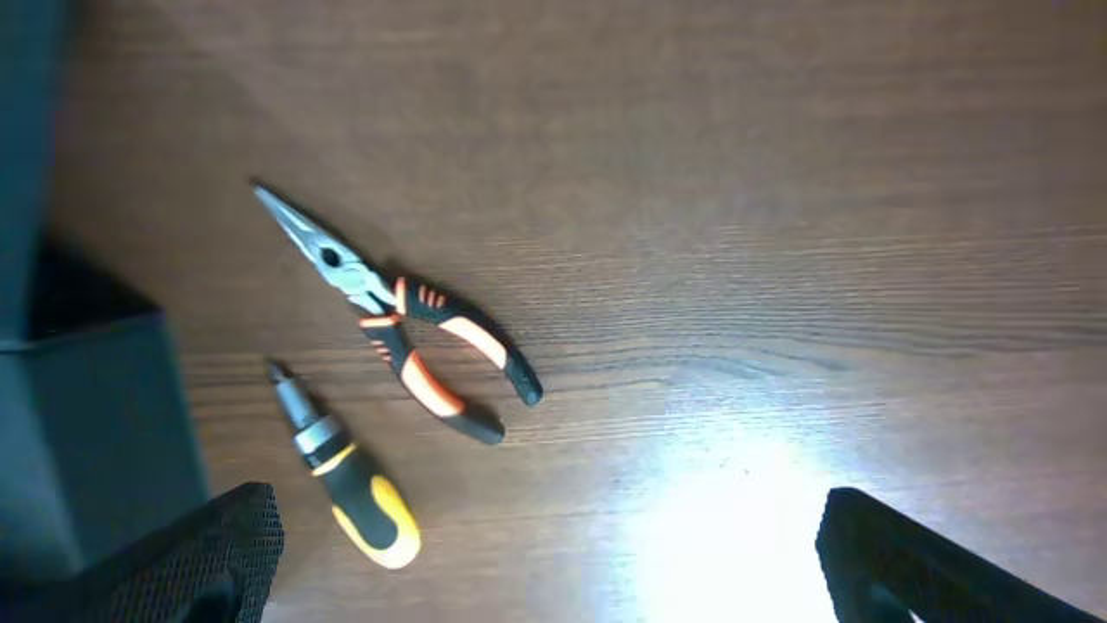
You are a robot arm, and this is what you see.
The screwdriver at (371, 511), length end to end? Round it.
approximately 11 centimeters
